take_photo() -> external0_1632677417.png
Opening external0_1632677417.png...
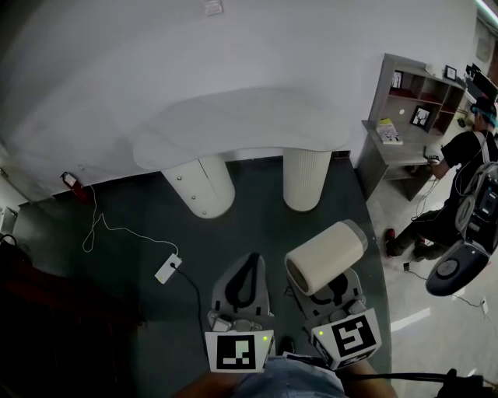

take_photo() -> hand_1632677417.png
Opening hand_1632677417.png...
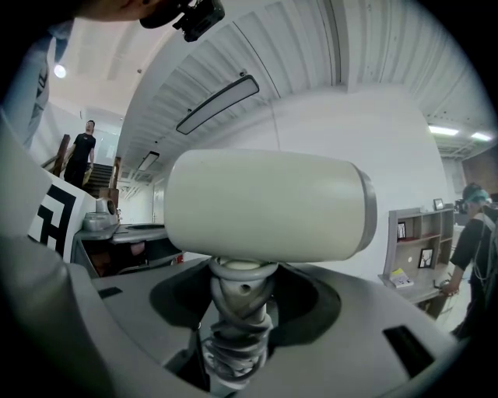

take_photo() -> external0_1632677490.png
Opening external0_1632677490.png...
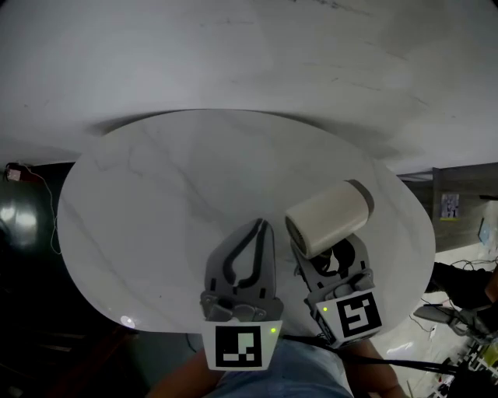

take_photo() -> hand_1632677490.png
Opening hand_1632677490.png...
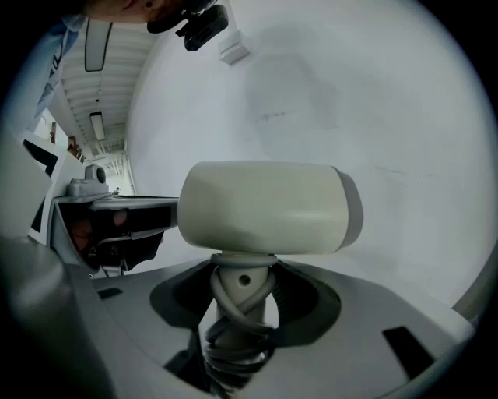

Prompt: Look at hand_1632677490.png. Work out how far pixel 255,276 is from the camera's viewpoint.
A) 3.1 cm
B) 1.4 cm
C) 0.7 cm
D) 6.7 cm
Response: D

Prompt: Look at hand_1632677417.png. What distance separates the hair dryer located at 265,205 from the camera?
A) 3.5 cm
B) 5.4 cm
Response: B

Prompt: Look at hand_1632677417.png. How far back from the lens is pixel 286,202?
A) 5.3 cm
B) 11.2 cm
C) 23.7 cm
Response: A

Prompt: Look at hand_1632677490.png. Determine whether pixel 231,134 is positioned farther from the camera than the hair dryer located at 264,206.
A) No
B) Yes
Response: B

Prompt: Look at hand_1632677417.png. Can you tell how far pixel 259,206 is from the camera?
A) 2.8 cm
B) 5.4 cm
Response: B

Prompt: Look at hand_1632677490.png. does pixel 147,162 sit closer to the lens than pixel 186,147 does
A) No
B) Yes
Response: A

